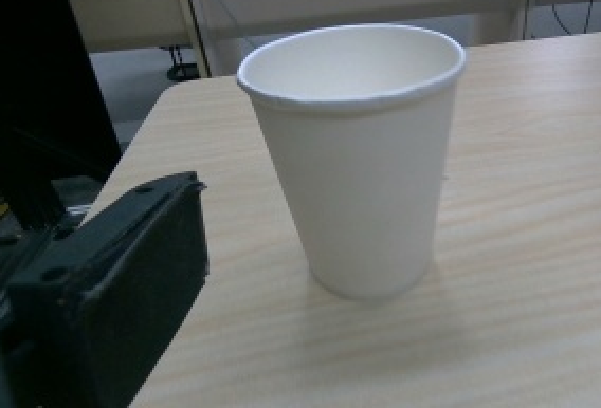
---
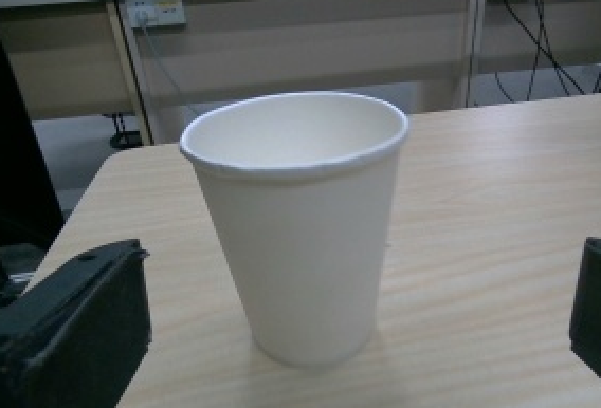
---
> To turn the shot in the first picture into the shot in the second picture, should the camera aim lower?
no
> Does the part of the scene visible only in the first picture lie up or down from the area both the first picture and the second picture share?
down
